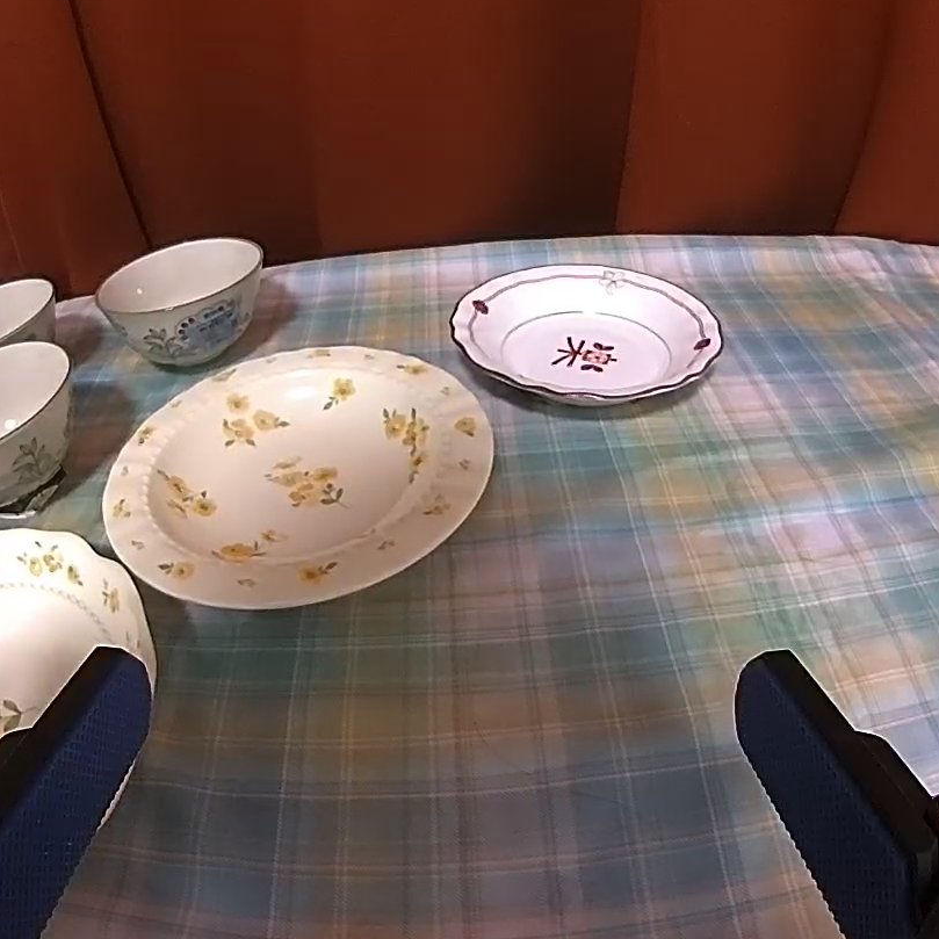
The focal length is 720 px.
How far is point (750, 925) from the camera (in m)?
0.192
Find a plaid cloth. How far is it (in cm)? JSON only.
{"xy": [447, 838], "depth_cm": 23.5}
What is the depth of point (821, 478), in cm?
36.5
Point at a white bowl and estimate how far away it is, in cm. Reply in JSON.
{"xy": [196, 315], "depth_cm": 43.8}
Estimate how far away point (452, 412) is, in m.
0.380
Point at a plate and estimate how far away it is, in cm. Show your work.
Position in the image: (293, 477)
Edge pixels: (105, 525), (490, 429)
Size in the image = √((490 - 105)² + (525 - 429)²) = 397 px
Real size ≈ 20.2 cm
Distance = focal length · real size / size in the image = 720 · 20.2 / 397 = 36.6 cm
